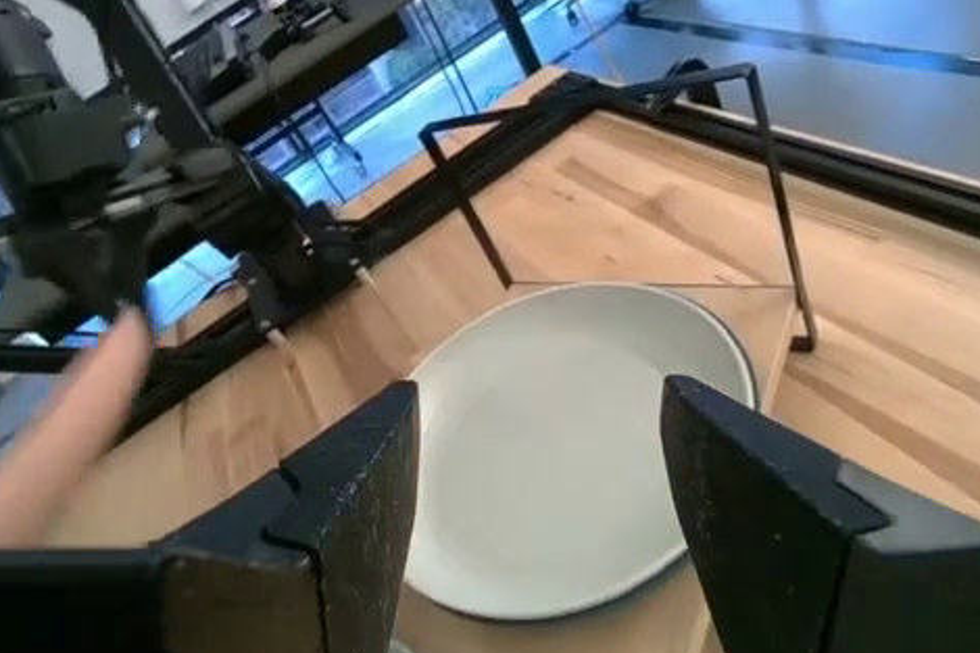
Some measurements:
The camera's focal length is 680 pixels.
**Could you tell me how far to the left or right the pale plate located at (574, 384) is from the fingers? Reply in plain English.**
Close to 3.7cm right.

**Estimate how much forward motion is left before the fingertips come level with the pale plate located at (574, 384). Reply in plain English.**
Approximately 20.7cm.

